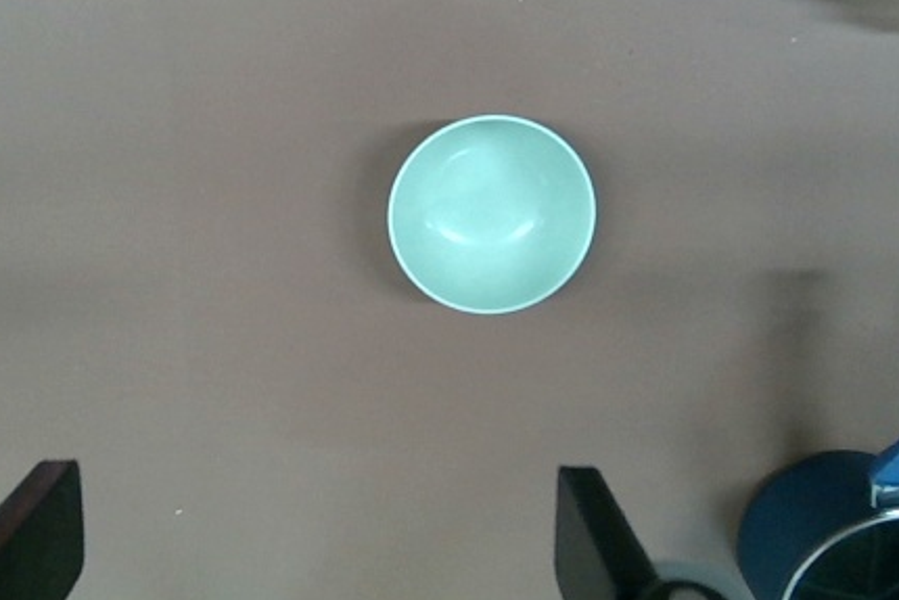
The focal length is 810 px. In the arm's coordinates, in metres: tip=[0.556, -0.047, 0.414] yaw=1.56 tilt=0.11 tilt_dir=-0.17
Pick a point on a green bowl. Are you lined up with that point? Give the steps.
Green bowl: at (492, 205)
Going straight down, the gripper lands at: (367, 140)
Offset right in the image ≈ 0.088 m
Offset up in the image ≈ -0.047 m
Image right, in the arm's axes = (cos(yaw), sin(yaw)) = (cos(1.56), sin(1.56)) = (0.011, 1.000)
Image up, in the arm's axes = (-sin(yaw), cos(yaw)) = (-1.000, 0.011)
Move = offset right * image right + offset up * image up = 0.088 * (0.011, 1.000) + (-0.047) * (-1.000, 0.011) = (0.048, 0.087) m
Goal = tip + move = (0.556, -0.047) + (0.048, 0.087) = (0.604, 0.040) m
Length of the move = sqrt(0.048^2 + 0.087^2) = 0.099 m
Lined up (within 0.02 m)? 0.099 >= 0.02, so no
